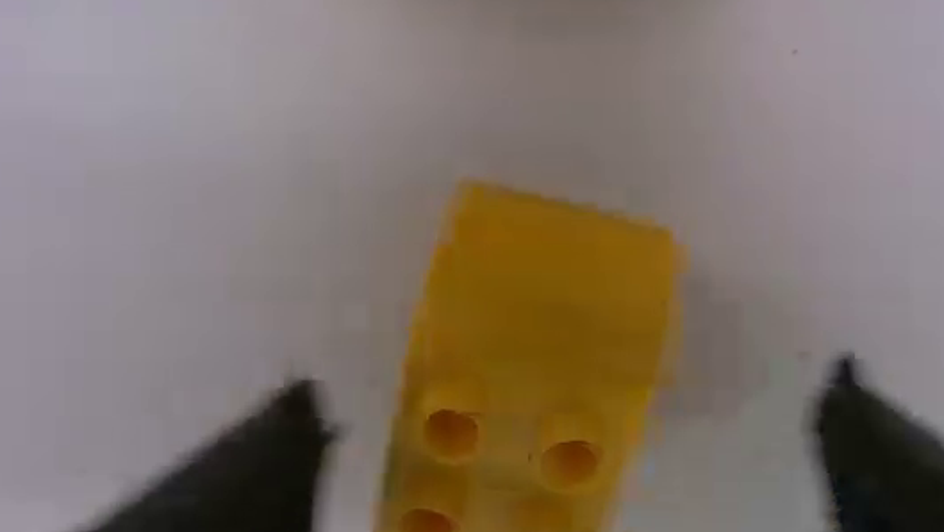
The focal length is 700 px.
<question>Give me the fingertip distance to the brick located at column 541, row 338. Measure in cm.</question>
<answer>1.5 centimeters</answer>
